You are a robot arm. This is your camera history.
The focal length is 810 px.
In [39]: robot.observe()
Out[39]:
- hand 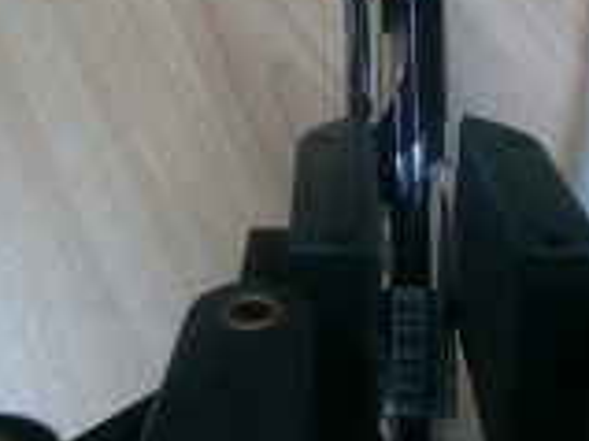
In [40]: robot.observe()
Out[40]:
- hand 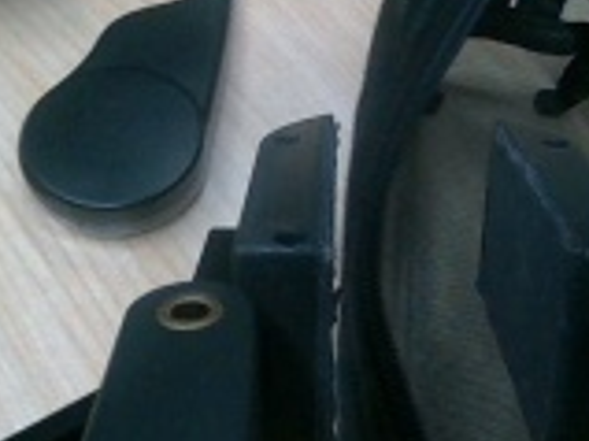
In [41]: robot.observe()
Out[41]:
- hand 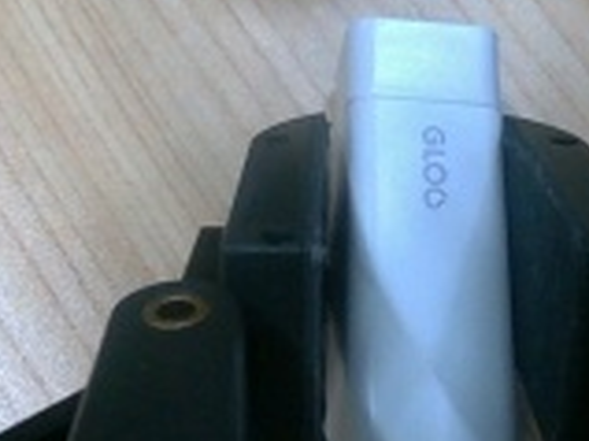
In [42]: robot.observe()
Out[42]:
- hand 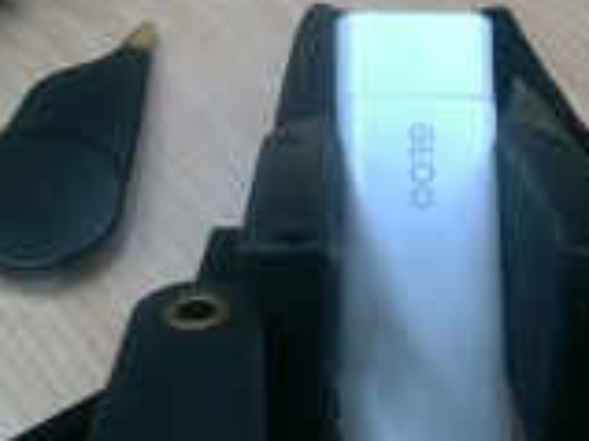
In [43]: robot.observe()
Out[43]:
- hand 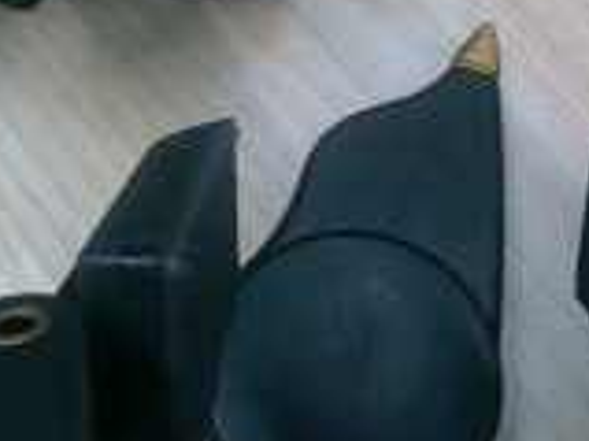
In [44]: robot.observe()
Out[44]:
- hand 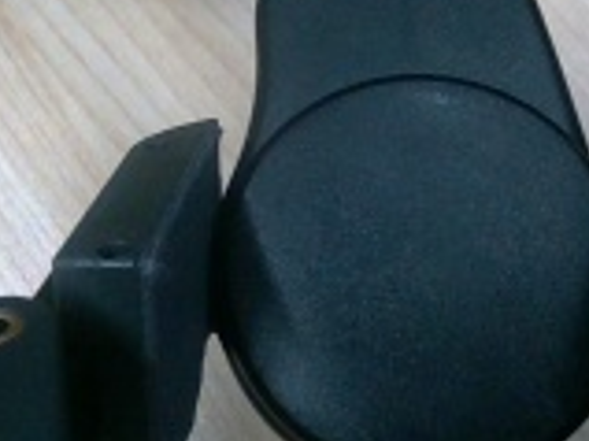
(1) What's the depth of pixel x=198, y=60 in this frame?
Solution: Around 159mm
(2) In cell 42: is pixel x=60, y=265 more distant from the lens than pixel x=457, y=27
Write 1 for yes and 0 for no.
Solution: 1
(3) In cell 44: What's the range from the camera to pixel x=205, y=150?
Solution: Around 90mm
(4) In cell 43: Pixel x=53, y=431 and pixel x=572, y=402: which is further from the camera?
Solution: Pixel x=572, y=402
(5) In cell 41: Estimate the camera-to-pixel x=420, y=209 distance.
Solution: Around 89mm
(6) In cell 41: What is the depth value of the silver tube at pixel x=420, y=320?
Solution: Around 85mm
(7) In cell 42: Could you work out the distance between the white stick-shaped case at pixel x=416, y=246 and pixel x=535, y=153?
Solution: Around 18mm
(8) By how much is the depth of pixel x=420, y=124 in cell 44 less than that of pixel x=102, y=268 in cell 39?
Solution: 59mm
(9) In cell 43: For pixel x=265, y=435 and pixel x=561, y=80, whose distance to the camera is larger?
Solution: Pixel x=561, y=80
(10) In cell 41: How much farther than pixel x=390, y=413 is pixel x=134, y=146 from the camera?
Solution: Around 33mm
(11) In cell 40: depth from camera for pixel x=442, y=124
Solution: Around 238mm
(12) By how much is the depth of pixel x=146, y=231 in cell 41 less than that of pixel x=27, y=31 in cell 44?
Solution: 48mm
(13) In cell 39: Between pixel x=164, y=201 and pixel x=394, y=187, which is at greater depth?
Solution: Pixel x=164, y=201
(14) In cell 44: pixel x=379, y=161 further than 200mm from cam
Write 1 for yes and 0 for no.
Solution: 0
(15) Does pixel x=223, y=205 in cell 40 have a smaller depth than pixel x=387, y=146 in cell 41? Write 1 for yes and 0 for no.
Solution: 0
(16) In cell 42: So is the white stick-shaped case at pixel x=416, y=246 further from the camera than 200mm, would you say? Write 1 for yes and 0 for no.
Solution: 0
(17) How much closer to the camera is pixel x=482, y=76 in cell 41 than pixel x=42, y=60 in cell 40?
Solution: 152mm
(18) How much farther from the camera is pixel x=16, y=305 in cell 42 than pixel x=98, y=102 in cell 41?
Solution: 116mm
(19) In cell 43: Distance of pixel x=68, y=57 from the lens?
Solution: Around 168mm
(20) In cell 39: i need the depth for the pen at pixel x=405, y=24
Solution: Around 112mm
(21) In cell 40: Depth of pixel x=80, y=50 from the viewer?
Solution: Around 249mm
